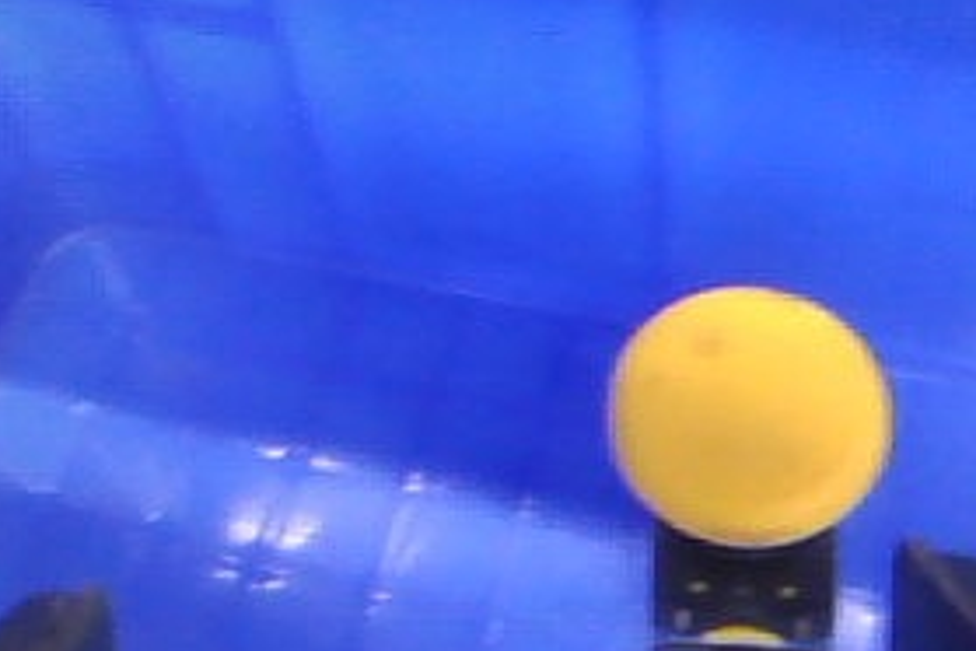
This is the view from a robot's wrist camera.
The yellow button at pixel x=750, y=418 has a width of 0.038 meters.
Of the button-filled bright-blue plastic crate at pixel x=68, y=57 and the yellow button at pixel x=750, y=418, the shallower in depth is the yellow button.
